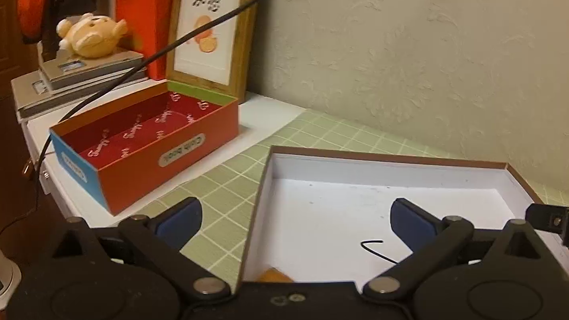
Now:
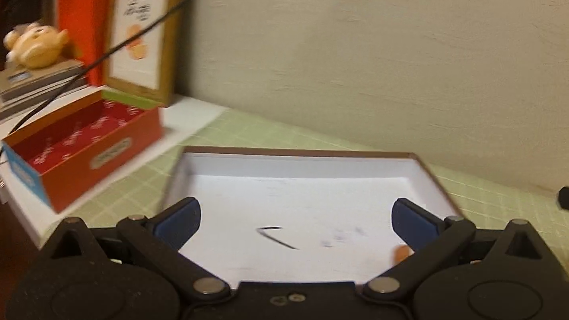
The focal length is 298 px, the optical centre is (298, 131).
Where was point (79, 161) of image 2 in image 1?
[142, 158]
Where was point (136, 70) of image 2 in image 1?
[204, 64]
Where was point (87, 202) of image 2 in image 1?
[151, 203]
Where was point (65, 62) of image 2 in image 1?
[123, 53]
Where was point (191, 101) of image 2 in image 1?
[266, 99]
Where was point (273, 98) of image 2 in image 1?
[356, 100]
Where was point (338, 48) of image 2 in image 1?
[428, 50]
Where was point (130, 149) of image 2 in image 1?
[202, 146]
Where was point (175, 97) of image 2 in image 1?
[247, 94]
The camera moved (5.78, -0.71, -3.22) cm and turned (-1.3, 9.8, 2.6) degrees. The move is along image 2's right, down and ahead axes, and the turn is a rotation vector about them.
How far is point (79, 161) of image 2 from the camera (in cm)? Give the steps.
In image 1: (142, 158)
Lens distortion: too large to triangulate
Estimated depth ≈ 29.0 cm
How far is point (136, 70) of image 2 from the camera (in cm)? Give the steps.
In image 1: (204, 64)
Lens distortion: too large to triangulate
Estimated depth ≈ 57.4 cm
